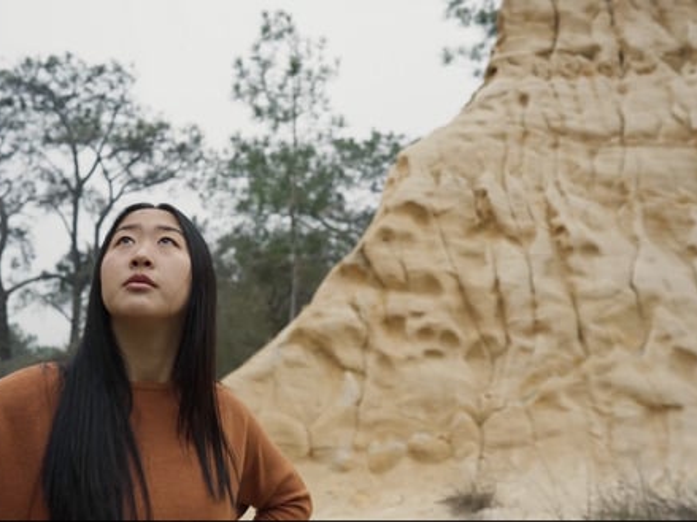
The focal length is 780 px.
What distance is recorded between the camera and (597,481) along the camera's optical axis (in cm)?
553

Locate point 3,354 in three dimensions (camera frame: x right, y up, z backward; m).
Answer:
(-7.21, -1.96, -16.02)

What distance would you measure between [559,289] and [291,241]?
10160mm

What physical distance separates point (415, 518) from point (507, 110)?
4040 millimetres

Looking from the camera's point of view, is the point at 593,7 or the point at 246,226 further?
the point at 246,226

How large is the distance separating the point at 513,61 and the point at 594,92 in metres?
0.89

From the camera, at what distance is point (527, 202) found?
7069 mm

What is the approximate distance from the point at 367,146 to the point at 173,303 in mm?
16294

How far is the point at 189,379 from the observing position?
1.20 m

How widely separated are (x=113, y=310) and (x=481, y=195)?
613 cm

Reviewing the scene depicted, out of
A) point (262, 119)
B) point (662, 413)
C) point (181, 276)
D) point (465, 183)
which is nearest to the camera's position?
point (181, 276)

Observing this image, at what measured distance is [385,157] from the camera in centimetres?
1766

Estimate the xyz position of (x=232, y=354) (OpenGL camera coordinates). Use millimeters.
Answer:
(-2225, -1799, -14946)

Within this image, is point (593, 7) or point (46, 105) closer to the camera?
point (593, 7)

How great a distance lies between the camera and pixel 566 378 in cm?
615

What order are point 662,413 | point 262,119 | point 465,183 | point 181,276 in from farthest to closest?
point 262,119, point 465,183, point 662,413, point 181,276

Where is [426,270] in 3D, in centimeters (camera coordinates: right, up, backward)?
(66, -8, -676)

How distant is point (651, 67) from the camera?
25.4 ft

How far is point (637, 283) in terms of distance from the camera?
6.47m

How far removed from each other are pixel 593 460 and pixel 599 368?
29.3 inches

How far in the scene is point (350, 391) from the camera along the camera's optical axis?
6.52 metres

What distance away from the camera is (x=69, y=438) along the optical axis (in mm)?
1052

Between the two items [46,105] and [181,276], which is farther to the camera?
[46,105]
